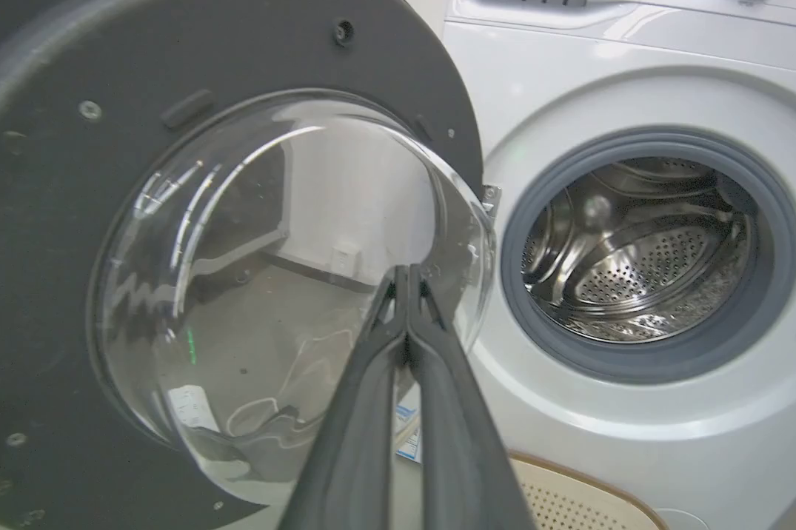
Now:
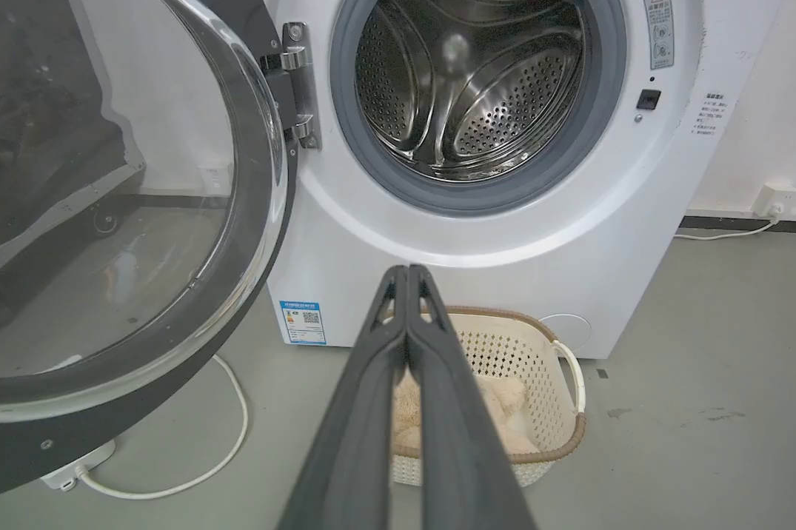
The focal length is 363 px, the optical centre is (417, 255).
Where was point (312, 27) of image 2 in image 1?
[506, 190]
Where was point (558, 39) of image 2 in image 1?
[703, 220]
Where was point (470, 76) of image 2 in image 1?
[608, 234]
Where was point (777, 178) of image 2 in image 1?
out of view
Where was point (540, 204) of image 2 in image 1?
[679, 388]
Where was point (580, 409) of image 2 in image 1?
out of view
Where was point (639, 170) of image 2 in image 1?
out of view
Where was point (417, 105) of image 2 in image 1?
[548, 246]
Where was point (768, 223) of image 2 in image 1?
out of view
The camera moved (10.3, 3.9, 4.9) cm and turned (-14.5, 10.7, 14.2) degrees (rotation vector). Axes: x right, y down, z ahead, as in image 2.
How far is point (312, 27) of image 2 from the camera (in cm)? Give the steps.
Match in image 1: (506, 190)
Lens distortion: small
With the camera's turn undone = (506, 190) rotated by (14.5, -10.7, -14.2) degrees = (410, 79)
Shift in x = 410 - 312 = 98 px
Pixels from centre = 410 - 417 = -7 px
Depth = (focal length × move right - pixels from centre × move ahead) / shift = (363 × 10.3 - (-7) × 4.9) / 98 = (3738.9 - (-34.3)) / 98 = 3773.2 / 98 = 38.5 cm
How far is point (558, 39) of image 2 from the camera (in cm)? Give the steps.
Match in image 1: (703, 220)
Lens distortion: too large to triangulate
Estimated depth ≈ 65.2 cm
